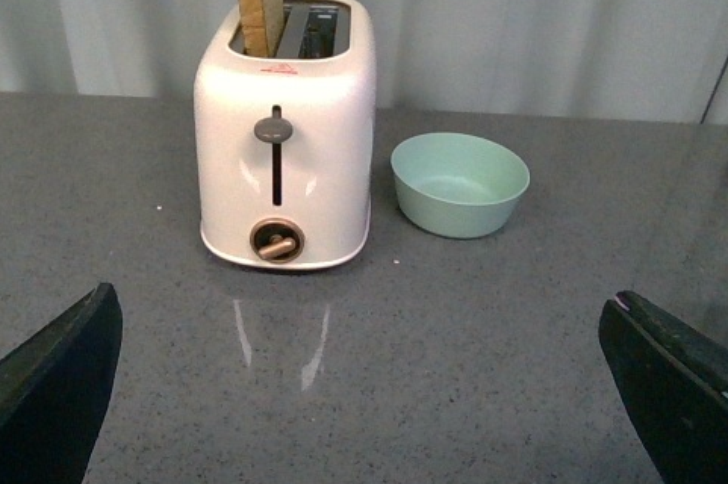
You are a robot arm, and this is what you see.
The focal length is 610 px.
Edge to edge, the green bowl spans 11 centimeters.
